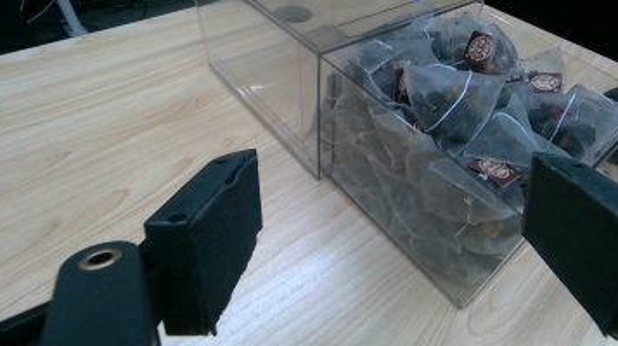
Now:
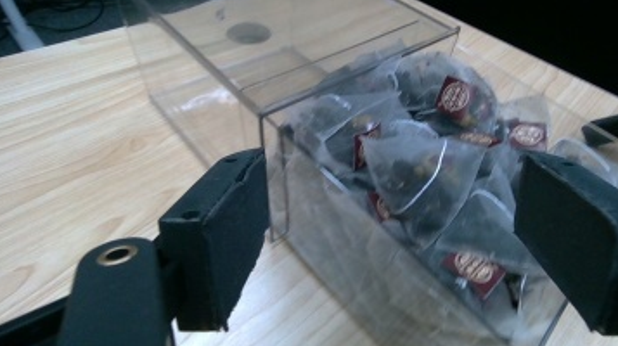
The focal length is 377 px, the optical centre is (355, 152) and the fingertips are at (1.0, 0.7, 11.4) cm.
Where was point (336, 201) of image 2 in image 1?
[380, 121]
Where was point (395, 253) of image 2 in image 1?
[429, 158]
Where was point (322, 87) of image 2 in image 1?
[368, 36]
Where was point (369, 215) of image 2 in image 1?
[408, 128]
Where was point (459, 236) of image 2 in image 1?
[482, 148]
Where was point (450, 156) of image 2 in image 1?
[476, 85]
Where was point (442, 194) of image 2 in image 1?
[468, 116]
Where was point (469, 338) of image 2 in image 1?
[492, 228]
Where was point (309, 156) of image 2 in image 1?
[357, 85]
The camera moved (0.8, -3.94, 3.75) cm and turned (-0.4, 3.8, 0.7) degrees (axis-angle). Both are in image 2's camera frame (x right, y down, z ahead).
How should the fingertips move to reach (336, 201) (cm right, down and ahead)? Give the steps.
In image 1: (380, 121)
Lens distortion: small
Without the rotation = (380, 121) rotated by (0.4, -3.8, -0.7) degrees = (355, 118)
Parallax in y = 118 - 201 = -83 px
Pixels from centre = 118 - 152 = -34 px
Depth = (focal length * move down - pixels from centre * move ahead) / parallax = (377 * (-3.94) - (-34) * 3.75) / (-83) = (-1485.38 - (-127.5)) / (-83) = -1357.88 / (-83) = 16.4 cm
Right of the camera = (x - centre x) * depth / focal length = (336 - 355) * 16.4 / 377 = -0.8 cm
Down from the camera = (y - centre y) * depth / focal length = (201 - 152) * 16.4 / 377 = 2.1 cm
Offset = (right, down, depth) - fingertips = (-0.8, 2.1, 16.4) - (1.0, 0.7, 11.4) = (-1.8, 1.4, 5.0) cm
Between the fingers? no
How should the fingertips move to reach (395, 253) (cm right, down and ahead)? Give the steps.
In image 1: (429, 158)
Lens distortion: small
Without the rotation = (429, 158) rotated by (0.4, -3.8, -0.7) degrees = (403, 155)
Parallax in y = 155 - 253 = -98 px
Pixels from centre = 155 - 152 = 3 px
Depth = (focal length * move down - pixels from centre * move ahead) / parallax = (377 * (-3.94) - 3 * 3.75) / (-98) = (-1485.38 - 11.25) / (-98) = -1496.63 / (-98) = 15.3 cm
Right of the camera = (x - centre x) * depth / focal length = (395 - 355) * 15.3 / 377 = 1.6 cm
Down from the camera = (y - centre y) * depth / focal length = (253 - 152) * 15.3 / 377 = 4.1 cm
Offset = (right, down, depth) - fingertips = (1.6, 4.1, 15.3) - (1.0, 0.7, 11.4) = (0.6, 3.4, 3.9) cm
Between the fingers? no
